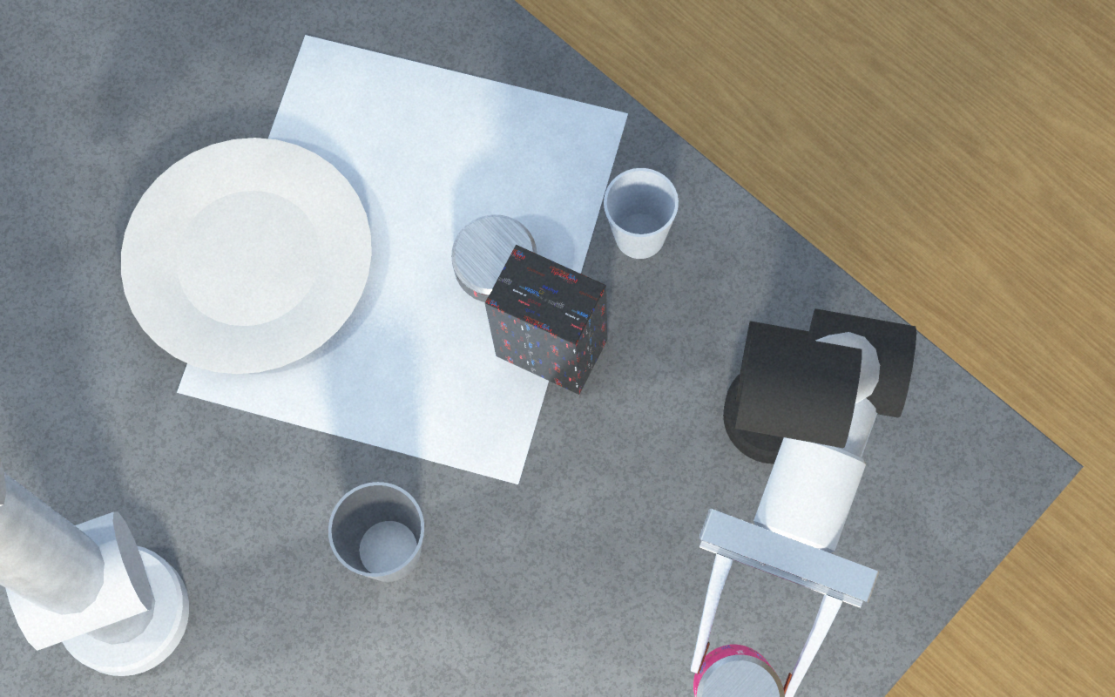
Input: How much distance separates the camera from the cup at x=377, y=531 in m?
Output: 1.76m.
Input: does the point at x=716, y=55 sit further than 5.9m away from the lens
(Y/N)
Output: N.
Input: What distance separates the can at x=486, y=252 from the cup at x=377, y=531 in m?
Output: 0.30m.
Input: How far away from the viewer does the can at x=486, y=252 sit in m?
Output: 1.81m.
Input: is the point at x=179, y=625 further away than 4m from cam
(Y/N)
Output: N.
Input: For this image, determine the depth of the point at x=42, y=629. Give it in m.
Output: 1.55m.
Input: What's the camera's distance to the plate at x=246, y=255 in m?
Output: 1.85m.
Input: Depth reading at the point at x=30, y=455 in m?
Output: 1.80m.
